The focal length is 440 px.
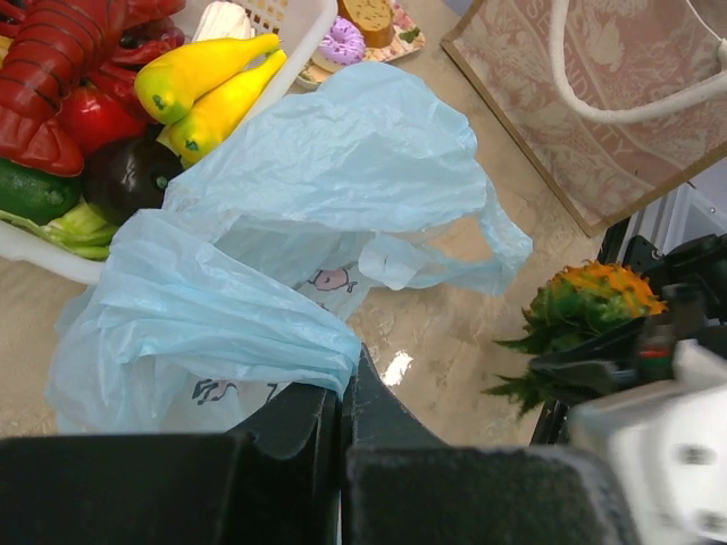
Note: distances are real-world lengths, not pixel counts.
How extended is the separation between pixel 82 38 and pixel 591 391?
0.37 metres

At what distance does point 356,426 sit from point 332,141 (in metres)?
0.14

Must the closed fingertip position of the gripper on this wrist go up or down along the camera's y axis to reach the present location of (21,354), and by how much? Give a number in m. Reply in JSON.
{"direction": "down", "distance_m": 0.031}

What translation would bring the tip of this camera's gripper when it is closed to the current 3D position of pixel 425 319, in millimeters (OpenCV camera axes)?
(62, 18, 290)

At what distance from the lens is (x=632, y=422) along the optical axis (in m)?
0.13

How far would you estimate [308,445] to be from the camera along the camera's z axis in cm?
6.6

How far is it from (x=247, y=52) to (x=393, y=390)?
31.2 cm

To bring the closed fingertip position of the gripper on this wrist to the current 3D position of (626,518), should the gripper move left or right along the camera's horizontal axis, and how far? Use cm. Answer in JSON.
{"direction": "right", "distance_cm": 2.7}

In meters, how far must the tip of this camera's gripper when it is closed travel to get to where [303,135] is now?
0.10

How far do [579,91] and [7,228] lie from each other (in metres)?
0.52

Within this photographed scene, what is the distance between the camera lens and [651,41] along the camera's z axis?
15.60 inches

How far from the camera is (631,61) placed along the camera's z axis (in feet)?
1.38

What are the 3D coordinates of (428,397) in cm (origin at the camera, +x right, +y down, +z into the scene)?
(5.3, 11.2, 40.8)

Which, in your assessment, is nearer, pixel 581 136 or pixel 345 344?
pixel 345 344

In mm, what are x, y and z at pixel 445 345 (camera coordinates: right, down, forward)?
(74, 68, 435)

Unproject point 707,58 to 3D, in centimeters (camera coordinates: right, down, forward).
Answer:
(27.7, -17.9, 36.1)

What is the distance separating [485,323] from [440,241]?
0.326 feet

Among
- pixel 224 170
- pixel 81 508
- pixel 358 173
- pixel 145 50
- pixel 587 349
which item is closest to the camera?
pixel 81 508

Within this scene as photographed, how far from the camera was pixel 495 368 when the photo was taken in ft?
1.47

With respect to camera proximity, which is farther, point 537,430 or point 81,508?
point 537,430

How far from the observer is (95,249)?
300 millimetres

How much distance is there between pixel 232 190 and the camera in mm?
164

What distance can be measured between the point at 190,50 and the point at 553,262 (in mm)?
440

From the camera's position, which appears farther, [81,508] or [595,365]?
[595,365]

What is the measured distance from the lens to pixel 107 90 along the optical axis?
12.04 inches

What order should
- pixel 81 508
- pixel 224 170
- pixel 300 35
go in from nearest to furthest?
pixel 81 508 → pixel 224 170 → pixel 300 35

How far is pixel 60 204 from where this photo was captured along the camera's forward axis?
11.43 inches
